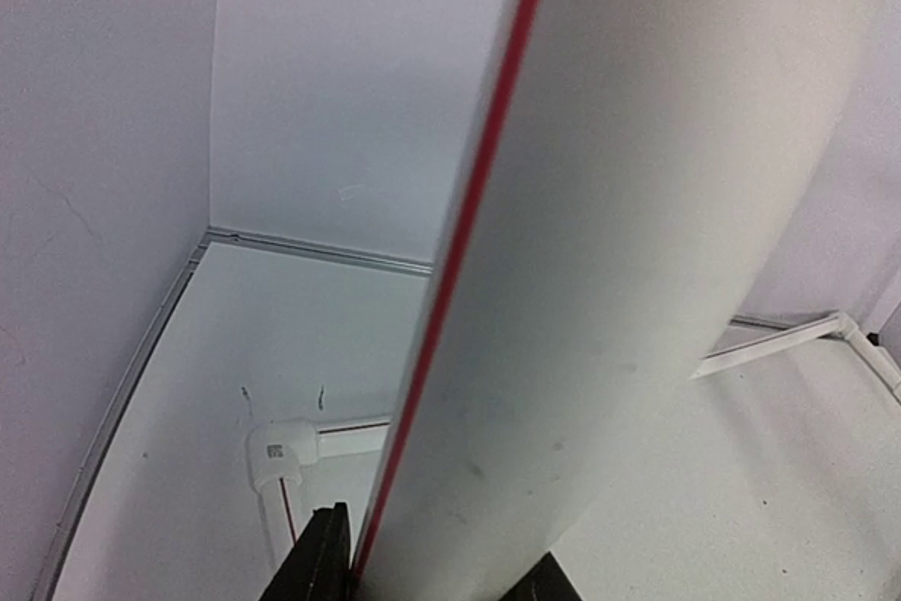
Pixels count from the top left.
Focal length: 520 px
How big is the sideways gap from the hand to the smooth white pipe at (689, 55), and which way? Right 1.8 cm.
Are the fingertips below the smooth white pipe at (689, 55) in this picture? Yes.
